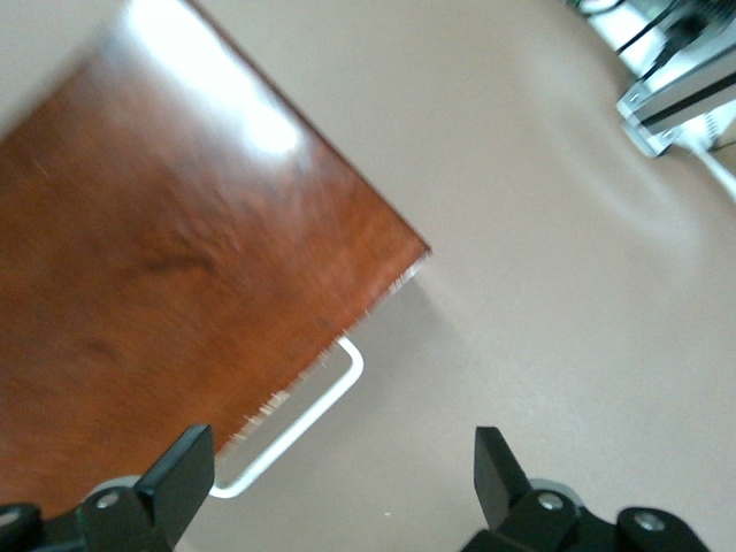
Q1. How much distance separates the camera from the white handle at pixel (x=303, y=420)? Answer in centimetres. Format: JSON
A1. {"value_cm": 51}

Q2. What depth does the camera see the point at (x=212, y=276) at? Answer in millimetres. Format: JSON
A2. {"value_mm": 295}

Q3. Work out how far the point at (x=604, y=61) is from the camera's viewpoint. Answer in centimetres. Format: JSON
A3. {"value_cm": 52}

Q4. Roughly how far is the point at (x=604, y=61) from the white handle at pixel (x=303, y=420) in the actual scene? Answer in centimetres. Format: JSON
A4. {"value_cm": 55}

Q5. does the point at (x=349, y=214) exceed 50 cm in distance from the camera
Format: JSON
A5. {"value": false}

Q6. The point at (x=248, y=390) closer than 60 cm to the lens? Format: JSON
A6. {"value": true}

